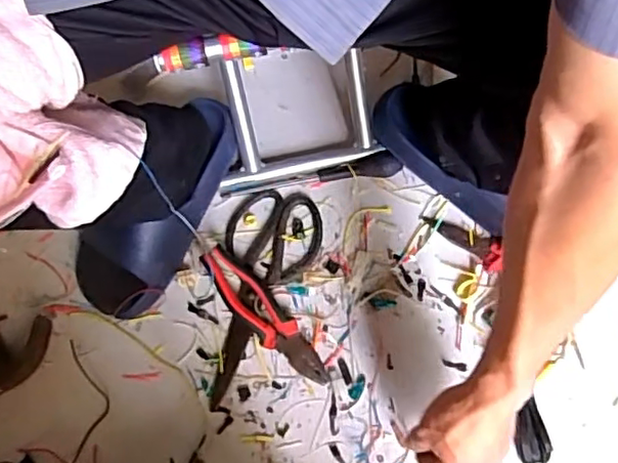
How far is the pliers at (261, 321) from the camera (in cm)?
68.5
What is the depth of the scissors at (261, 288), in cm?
70.0
